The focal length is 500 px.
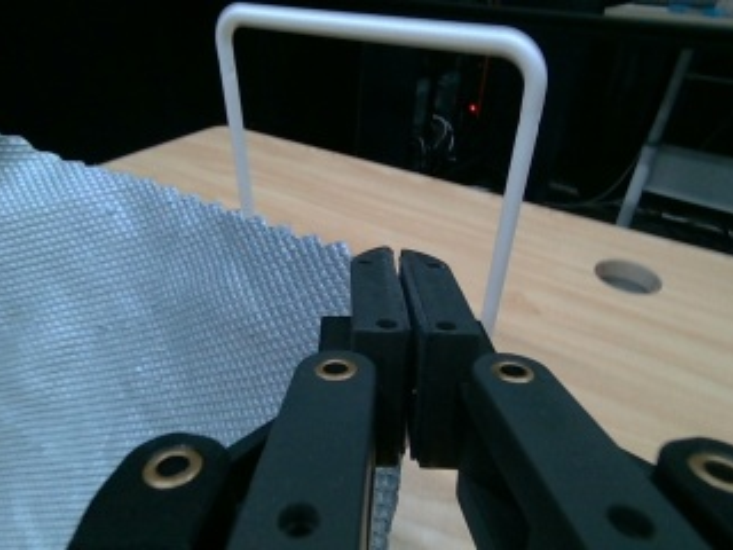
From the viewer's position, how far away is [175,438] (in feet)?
0.200

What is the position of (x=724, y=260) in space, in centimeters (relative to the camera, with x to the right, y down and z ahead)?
(30.2, -1.3, 42.4)

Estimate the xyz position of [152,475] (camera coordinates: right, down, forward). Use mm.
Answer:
(-24, 23, 55)

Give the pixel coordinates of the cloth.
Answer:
(99, 331)

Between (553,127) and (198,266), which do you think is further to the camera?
(553,127)

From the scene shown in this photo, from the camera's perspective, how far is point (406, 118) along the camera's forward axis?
5.326 feet

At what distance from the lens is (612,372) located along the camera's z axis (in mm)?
308

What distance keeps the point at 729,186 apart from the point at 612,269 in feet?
4.292

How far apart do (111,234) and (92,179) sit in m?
0.023

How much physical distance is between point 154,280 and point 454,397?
4.79 inches

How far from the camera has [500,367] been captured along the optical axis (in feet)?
0.239

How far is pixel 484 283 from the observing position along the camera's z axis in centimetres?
38.6

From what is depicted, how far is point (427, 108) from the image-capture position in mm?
1810

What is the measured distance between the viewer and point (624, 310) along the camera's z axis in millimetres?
362

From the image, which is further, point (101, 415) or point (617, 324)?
point (617, 324)

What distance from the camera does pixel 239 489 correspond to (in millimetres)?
62

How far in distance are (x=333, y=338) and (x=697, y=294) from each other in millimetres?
391

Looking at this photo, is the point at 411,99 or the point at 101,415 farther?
the point at 411,99
